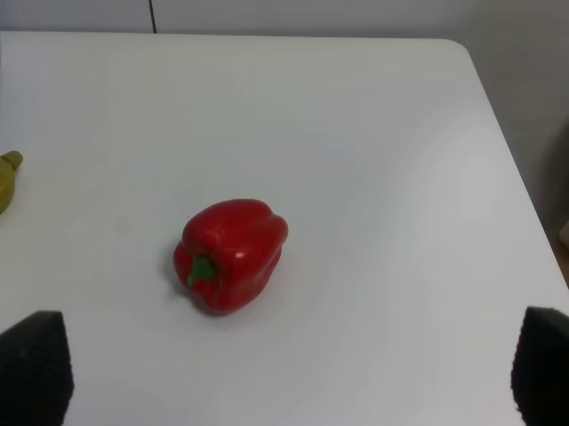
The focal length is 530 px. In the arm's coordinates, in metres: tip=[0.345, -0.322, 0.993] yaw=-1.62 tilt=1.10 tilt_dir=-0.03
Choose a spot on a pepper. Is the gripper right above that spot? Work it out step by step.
Pepper: pixel (231, 254)
Spot straight below the gripper: below the image
Error right in the image ≈ -0.048 m
Error up in the image ≈ 0.168 m
Image right, in the arm's axes = (cos(yaw), sin(yaw)) = (cos(-1.62), sin(-1.62)) = (-0.049, -0.999)
Image up, in the arm's axes = (-sin(yaw), cos(yaw)) = (0.999, -0.049)
Move = error right × image right + error up × image up = -0.048 × (-0.049, -0.999) + 0.168 × (0.999, -0.049) = (0.170, 0.040) m
Goal = tip + move = (0.345, -0.322) + (0.170, 0.040) = (0.515, -0.282) m
Length of the move = √(0.170² + 0.040²) = 0.175 m
Lined up (within 0.02 m)? 0.175 ≥ 0.02, so no
